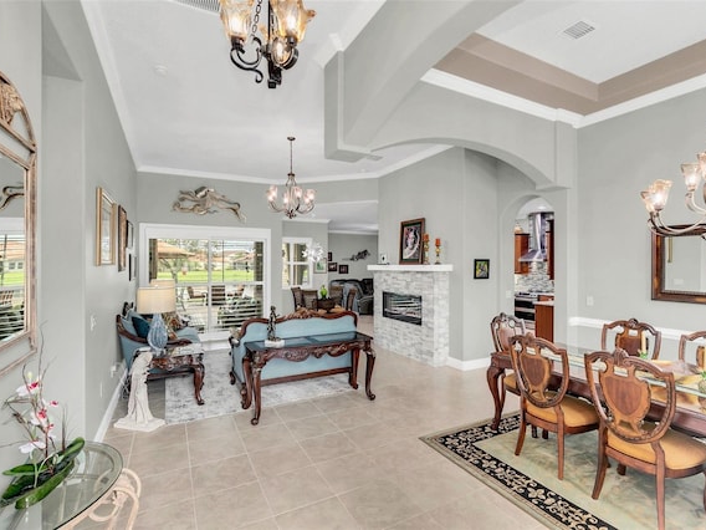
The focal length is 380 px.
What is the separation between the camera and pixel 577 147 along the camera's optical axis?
4.75 meters

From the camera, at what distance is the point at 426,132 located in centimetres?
377

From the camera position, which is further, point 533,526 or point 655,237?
point 655,237

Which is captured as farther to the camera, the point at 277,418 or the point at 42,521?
the point at 277,418

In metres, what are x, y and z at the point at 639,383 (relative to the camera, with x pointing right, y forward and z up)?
(1.64, 2.12, -0.68)

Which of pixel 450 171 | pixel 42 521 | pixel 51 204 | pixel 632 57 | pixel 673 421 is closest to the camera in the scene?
pixel 42 521

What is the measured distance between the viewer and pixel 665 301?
3908 mm

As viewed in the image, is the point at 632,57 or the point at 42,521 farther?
the point at 632,57

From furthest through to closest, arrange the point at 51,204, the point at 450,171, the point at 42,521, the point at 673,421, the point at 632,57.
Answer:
the point at 450,171 > the point at 632,57 > the point at 51,204 > the point at 673,421 > the point at 42,521

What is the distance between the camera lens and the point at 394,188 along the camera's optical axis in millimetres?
7124

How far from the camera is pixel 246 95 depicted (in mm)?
4103

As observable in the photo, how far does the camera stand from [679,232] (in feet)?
9.28

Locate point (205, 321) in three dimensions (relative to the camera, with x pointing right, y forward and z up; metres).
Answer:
(-2.86, 7.55, -1.10)

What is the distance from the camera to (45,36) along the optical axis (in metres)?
2.11

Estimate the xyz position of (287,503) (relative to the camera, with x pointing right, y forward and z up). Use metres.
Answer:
(-0.43, 2.53, -1.57)

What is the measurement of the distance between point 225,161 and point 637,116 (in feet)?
19.3

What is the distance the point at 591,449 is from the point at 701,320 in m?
1.86

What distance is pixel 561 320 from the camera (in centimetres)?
481

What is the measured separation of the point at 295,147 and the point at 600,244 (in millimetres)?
4374

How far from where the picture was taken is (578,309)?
4760 mm

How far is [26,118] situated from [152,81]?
2749 millimetres

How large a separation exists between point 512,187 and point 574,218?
1.11m

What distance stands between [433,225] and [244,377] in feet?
12.1
